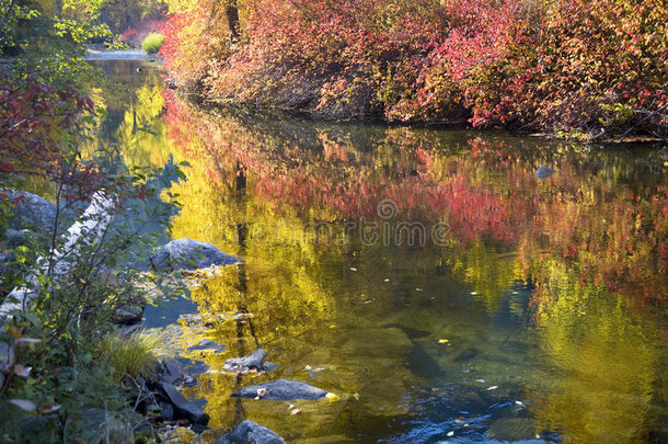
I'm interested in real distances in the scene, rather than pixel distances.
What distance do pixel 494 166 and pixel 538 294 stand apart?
21.4 ft

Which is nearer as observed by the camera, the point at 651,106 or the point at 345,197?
the point at 345,197

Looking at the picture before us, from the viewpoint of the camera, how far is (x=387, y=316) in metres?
5.94

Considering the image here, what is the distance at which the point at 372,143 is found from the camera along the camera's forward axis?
15.7 m

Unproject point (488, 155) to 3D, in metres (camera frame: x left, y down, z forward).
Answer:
(-3.24, -1.40, 13.69)

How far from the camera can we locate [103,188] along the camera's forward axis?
3447 mm

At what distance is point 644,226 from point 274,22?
1563 cm

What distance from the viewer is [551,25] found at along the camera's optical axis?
49.3ft

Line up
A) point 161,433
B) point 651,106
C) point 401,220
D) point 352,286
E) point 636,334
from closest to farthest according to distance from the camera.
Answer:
point 161,433, point 636,334, point 352,286, point 401,220, point 651,106

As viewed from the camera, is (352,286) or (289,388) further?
(352,286)

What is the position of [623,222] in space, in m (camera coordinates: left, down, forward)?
(-3.85, 0.00, 8.71)

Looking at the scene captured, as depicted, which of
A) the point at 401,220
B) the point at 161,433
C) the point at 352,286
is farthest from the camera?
the point at 401,220

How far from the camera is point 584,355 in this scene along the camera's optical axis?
504 centimetres

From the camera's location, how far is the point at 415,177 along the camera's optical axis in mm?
11773

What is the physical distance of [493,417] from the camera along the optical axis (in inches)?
167

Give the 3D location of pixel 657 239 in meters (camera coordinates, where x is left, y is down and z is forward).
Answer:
(-3.93, 0.21, 7.95)

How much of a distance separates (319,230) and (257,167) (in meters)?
4.90

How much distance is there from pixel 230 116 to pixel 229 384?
17.7 meters

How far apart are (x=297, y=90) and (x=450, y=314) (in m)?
16.2

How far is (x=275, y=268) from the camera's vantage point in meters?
7.31

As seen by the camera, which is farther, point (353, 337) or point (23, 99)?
point (353, 337)

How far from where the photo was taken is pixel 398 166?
42.0 ft

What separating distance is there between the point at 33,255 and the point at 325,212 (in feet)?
20.7
